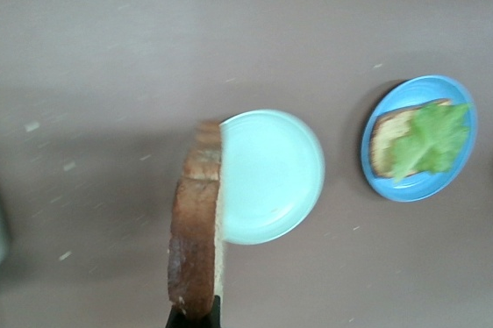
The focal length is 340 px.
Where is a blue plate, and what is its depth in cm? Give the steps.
Position in the image: (418, 90)
Endpoints: (388, 198), (449, 77)
Span in the image = sqrt((449 - 388)^2 + (198 - 77)^2) = 136 px
Actual span ≈ 20.4 cm
Depth = focal length * actual span / span in the image = 340 * 20.4 / 136 = 51.0 cm
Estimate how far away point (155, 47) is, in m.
0.428
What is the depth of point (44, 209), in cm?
45.9
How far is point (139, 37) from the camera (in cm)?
42.1
